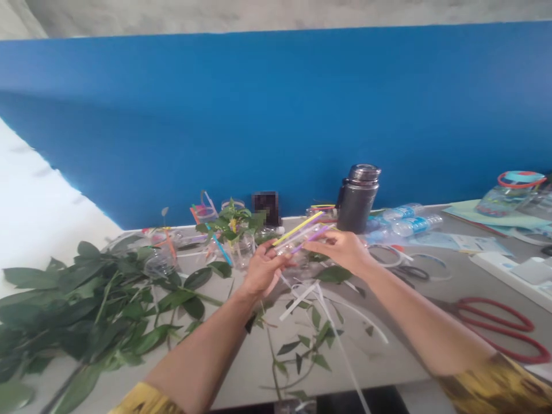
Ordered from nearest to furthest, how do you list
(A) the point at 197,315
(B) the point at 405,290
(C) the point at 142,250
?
(B) the point at 405,290 → (A) the point at 197,315 → (C) the point at 142,250

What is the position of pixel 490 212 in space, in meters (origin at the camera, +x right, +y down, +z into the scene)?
(0.726, 0.025, 0.610)

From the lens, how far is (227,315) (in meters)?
0.297

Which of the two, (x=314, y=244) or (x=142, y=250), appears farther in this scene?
(x=142, y=250)

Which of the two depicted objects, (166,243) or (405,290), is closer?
(405,290)

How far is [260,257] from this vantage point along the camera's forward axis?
14.79 inches

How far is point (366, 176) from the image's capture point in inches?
17.13

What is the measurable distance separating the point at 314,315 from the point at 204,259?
31.3 cm

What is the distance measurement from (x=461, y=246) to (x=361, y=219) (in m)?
0.270

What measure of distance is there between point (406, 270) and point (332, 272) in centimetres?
16.7

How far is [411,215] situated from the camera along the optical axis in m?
0.570

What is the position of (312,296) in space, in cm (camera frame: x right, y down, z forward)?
(7.3, 24.1, 37.0)

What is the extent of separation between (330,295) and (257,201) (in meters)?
0.363

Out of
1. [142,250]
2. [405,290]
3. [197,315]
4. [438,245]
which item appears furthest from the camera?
[438,245]

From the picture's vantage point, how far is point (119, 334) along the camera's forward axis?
1.062 feet

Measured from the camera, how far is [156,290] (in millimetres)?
404

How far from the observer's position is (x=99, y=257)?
0.446 metres

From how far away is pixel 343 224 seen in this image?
56.4cm

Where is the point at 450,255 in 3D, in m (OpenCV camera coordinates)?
(0.444, 0.164, 0.461)

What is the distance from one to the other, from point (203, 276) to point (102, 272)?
0.226 metres

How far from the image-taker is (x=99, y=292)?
1.228ft

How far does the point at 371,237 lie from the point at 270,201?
0.322 metres
